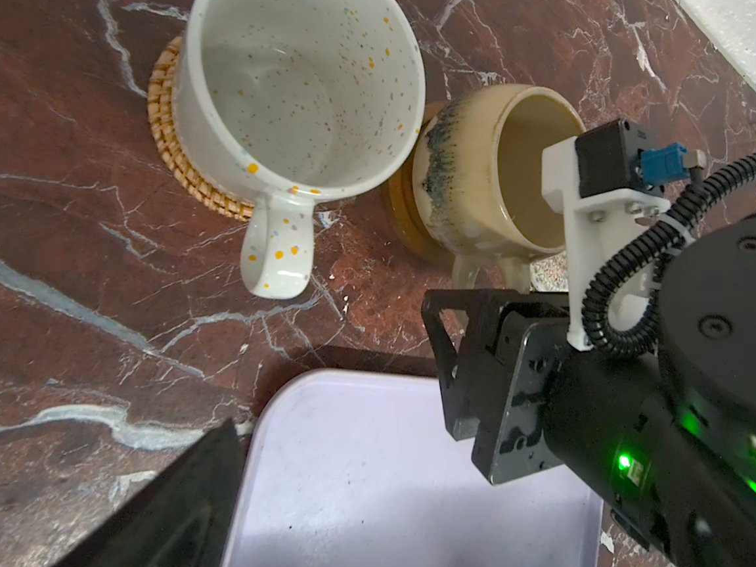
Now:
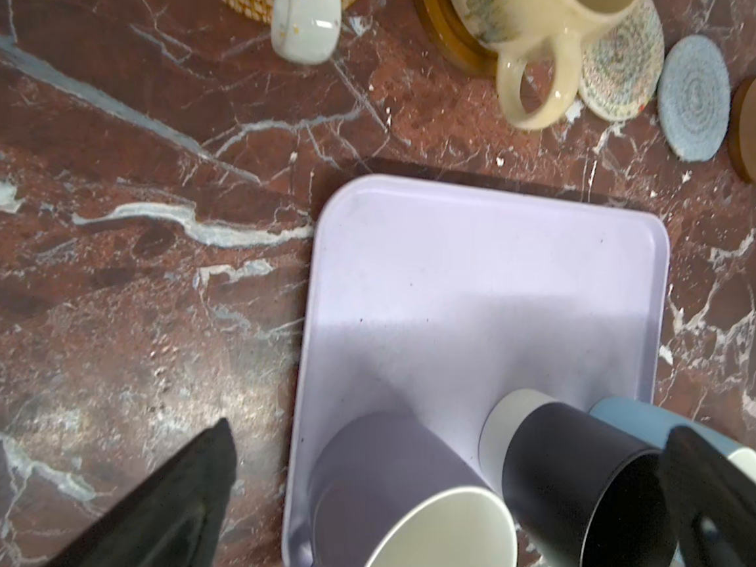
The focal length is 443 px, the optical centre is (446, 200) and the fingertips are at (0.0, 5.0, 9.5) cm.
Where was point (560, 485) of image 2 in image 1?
out of view
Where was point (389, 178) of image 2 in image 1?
[338, 372]
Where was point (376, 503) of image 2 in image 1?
out of view
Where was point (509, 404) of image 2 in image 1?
out of view
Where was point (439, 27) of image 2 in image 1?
[402, 224]
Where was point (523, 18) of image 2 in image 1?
[478, 241]
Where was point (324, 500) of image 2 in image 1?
out of view
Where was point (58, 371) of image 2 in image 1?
out of view
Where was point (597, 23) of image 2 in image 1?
[541, 252]
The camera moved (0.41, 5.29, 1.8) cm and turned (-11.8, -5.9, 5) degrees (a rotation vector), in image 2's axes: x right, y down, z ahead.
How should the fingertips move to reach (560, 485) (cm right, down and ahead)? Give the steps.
Same point in image 1: out of view, so can't triangulate
Depth ≈ 24.1 cm
Right of the camera ≈ 6.3 cm
Down from the camera ≈ 14.5 cm
Offset = (right, down, depth) - fingertips = (6.3, 14.5, 24.1) - (0.0, 5.0, 9.5) = (6.3, 9.5, 14.6) cm
Between the fingers? no
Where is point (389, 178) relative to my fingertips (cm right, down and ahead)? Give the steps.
Same point in image 1: (338, 372)
Lens distortion: small, but non-square pixels can throw off triangulation
Depth ≈ 24.9 cm
Right of the camera = (x - centre x) × depth / focal length = (389 - 446) × 24.9 / 443 = -3.2 cm
Down from the camera = (y - centre y) × depth / focal length = (178 - 200) × 24.9 / 443 = -1.2 cm
Offset = (right, down, depth) - fingertips = (-3.2, -1.2, 24.9) - (0.0, 5.0, 9.5) = (-3.2, -6.2, 15.4) cm
Between the fingers? no
